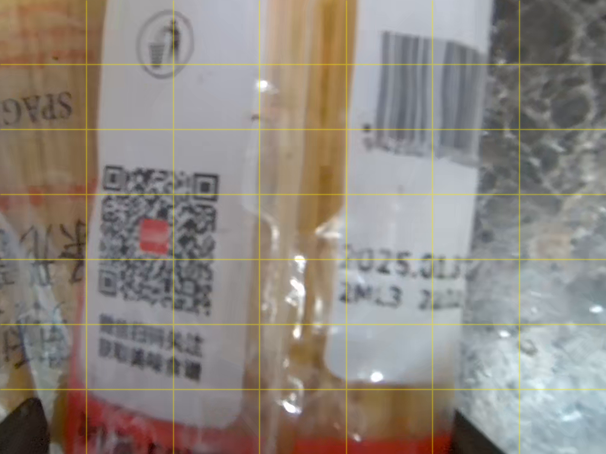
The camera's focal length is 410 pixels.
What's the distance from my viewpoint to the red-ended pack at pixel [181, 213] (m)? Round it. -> 0.07 metres
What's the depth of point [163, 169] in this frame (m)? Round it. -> 0.07 metres
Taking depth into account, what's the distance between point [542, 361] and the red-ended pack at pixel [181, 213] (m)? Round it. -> 0.09 metres
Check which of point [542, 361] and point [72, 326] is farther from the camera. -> point [542, 361]
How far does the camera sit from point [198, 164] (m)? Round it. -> 0.07 metres
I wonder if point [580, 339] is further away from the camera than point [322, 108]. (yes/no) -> yes
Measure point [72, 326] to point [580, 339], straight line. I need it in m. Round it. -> 0.12 metres
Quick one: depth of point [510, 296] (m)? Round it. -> 0.11 metres
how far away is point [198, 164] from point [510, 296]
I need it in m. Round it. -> 0.08 metres
